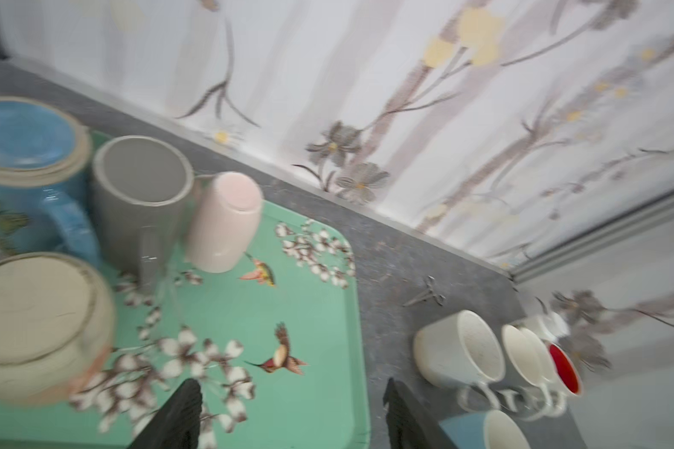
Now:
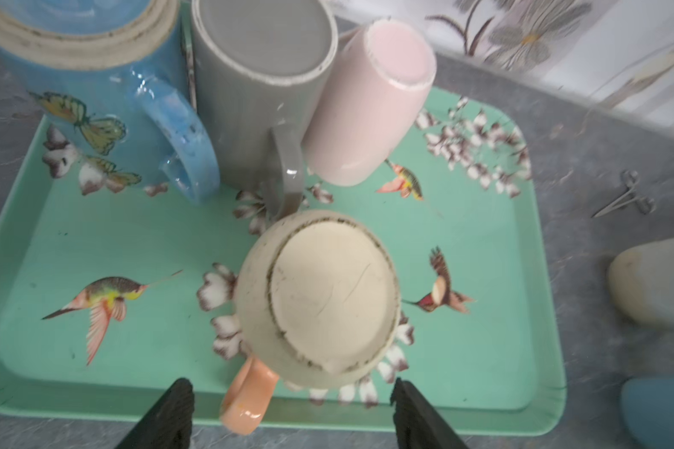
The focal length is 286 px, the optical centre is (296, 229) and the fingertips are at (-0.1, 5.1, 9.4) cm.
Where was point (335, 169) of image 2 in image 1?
[203, 260]
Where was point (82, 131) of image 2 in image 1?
out of view
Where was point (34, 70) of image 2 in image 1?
out of view
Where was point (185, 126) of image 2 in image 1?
[76, 224]
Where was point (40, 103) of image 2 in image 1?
out of view
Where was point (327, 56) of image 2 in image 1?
[180, 193]
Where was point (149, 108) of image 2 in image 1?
[51, 210]
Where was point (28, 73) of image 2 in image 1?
out of view
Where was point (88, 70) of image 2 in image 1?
[14, 187]
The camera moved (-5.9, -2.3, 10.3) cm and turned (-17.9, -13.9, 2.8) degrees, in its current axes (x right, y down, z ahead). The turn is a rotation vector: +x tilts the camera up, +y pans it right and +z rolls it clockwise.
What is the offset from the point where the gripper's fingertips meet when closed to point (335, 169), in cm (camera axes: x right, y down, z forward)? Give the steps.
In image 1: (203, 260)
Lens distortion: small
With the camera's turn undone = (203, 260) rotated by (17.9, 13.9, -2.8) degrees = (275, 173)
Parallax in x = 275 - 335 = -60 px
Pixels from centre = 275 - 296 = -21 px
Depth = (focal length * move right - pixels from centre * move ahead) / parallax = (286 * (-5.9) - (-21) * 10.3) / (-60) = (-1687.4 - (-216.3)) / (-60) = -1471.1 / (-60) = 24.5 cm
Right of the camera: about 3.3 cm
Down from the camera: about -4.8 cm
From the fingertips = (right, down, depth) - fingertips = (3.3, -4.8, 24.5) - (-0.1, 5.1, 9.4) = (3.4, -9.9, 15.1) cm
Between the fingers? no
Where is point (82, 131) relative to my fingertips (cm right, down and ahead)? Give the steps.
In image 1: out of view, so can't triangulate
Estimated depth: about 15.0 cm
Right of the camera: about -11.3 cm
Down from the camera: about -4.8 cm
From the fingertips = (right, down, depth) - fingertips = (-11.3, -4.8, 15.0) - (-0.1, 5.1, 9.4) = (-11.2, -9.9, 5.6) cm
Between the fingers? no
